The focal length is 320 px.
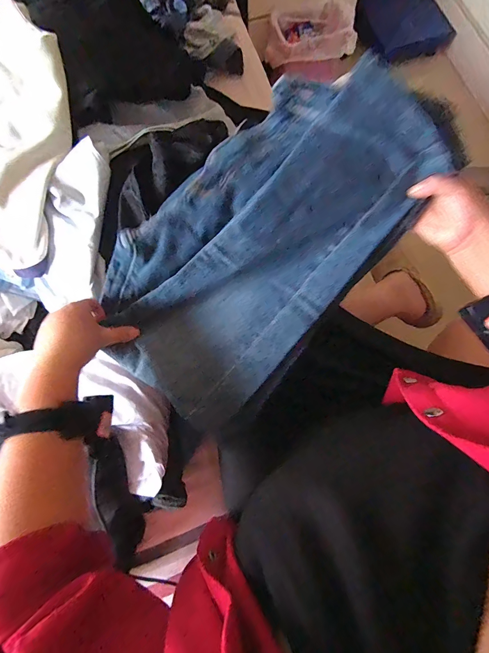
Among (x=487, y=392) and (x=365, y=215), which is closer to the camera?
(x=487, y=392)

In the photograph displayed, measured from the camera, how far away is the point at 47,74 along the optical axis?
1.374 ft

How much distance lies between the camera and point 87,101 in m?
0.443

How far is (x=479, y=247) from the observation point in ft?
1.176

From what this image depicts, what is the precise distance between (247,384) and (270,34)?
1.298 metres

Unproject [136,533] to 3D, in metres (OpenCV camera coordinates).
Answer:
(-0.174, 0.333, 0.515)

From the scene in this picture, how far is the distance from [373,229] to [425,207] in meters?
0.065

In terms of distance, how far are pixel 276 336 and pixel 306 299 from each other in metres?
0.059

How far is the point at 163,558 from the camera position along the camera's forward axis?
20.66 inches

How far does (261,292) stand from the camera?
0.403 metres

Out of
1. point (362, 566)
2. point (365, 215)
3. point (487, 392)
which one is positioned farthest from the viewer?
point (365, 215)

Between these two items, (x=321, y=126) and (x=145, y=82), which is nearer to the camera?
(x=321, y=126)

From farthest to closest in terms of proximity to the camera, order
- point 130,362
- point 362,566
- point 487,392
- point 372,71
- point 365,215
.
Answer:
point 130,362, point 365,215, point 372,71, point 487,392, point 362,566

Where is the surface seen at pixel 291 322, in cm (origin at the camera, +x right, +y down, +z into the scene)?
(5.7, -0.5, 38.8)

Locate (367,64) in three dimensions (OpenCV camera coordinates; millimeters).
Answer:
(109, -231, 282)

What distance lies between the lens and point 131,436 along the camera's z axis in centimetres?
43.4

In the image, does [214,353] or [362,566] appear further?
[214,353]

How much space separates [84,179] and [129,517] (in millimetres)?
521

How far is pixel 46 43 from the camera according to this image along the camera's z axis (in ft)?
1.365

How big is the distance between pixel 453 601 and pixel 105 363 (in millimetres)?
446

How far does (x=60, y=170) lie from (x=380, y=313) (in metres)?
0.638

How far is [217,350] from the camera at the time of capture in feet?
1.281

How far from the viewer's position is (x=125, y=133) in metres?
0.479
